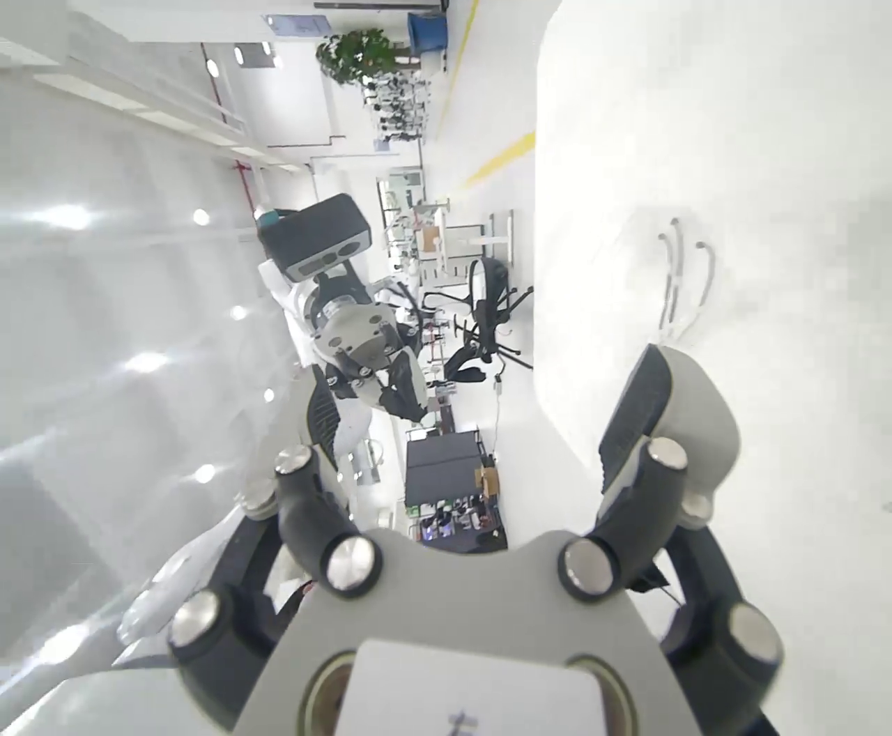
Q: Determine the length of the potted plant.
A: roughly 106 centimeters
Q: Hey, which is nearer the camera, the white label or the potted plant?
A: the white label
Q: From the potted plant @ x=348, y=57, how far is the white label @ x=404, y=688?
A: roughly 621 centimeters
